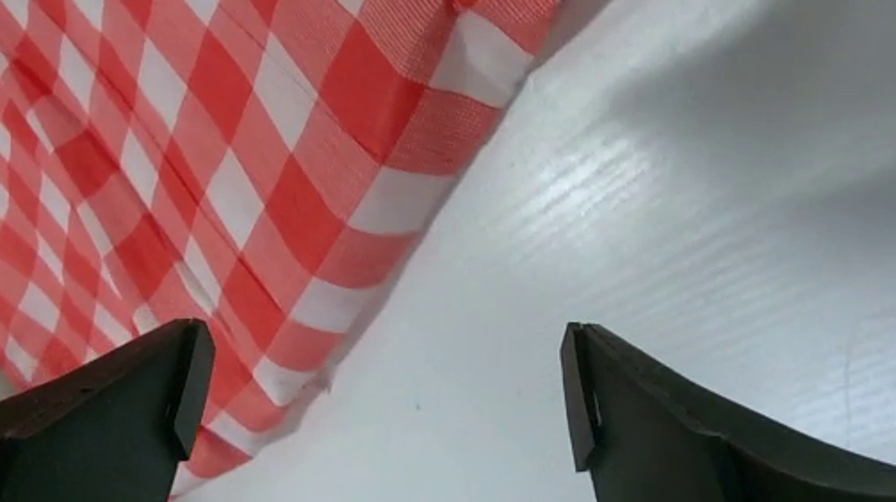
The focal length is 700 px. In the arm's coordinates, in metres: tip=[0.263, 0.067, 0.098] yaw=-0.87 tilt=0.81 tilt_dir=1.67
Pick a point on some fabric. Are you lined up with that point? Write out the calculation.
Fabric: at (195, 64)
Where the gripper would land if lowered straight down: (579, 220)
Error right in the picture ≈ -0.165 m
Error up in the picture ≈ 0.028 m
Picture right, in the arm's axes = (cos(yaw), sin(yaw)) = (cos(-0.87), sin(-0.87)) = (0.645, -0.764)
Picture up, in the arm's axes = (-sin(yaw), cos(yaw)) = (0.764, 0.645)
Move = error right × picture right + error up × picture up = -0.165 × (0.645, -0.764) + 0.028 × (0.764, 0.645) = (-0.085, 0.144) m
New position = tip + move = (0.263, 0.067) + (-0.085, 0.144) = (0.178, 0.211) m
Distance to move = √((-0.085)² + 0.144²) = 0.167 m
Lined up (within 0.02 m)? 0.167 ≥ 0.02, so no
